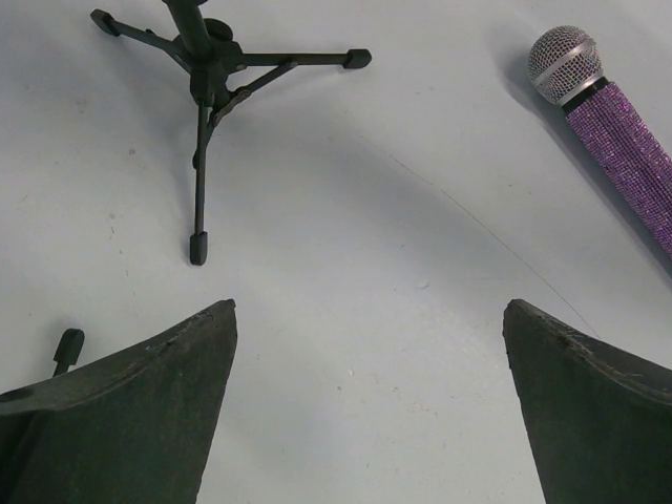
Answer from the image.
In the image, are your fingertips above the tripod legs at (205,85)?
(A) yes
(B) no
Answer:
B
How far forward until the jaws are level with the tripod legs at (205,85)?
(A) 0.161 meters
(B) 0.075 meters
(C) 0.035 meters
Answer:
A
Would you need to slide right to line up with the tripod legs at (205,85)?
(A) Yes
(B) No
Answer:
B
